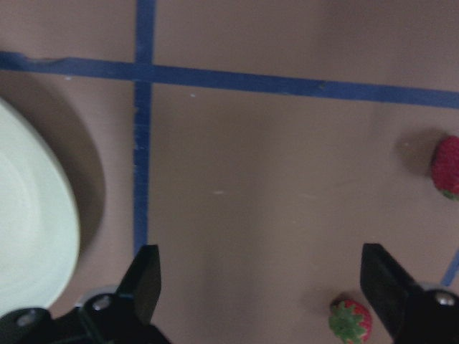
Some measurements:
| the plate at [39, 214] separation from fingertips | 14.1 cm. |
| Gripper-view vertical move to the strawberry at [349, 322] | Down. |
| left or right from the fingertips to the strawberry at [349, 322] | Right. |
| forward reach from the fingertips to the strawberry at [349, 322] | 7.6 cm. |
